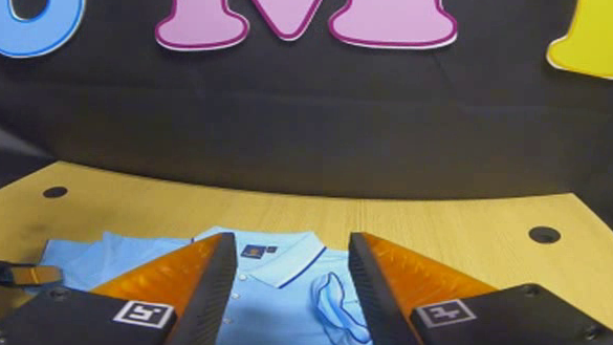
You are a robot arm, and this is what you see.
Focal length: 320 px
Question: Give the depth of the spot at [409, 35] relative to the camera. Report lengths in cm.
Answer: Somewhere near 31.4 cm.

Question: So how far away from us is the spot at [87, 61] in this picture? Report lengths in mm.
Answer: Around 359 mm.

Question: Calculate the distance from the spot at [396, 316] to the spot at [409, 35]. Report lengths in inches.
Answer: Best guess: 13.1 in.

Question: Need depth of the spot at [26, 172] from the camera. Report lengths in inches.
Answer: Maybe 18.4 in.

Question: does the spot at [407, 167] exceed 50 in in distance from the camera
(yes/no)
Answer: no

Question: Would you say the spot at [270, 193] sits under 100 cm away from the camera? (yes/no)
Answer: yes

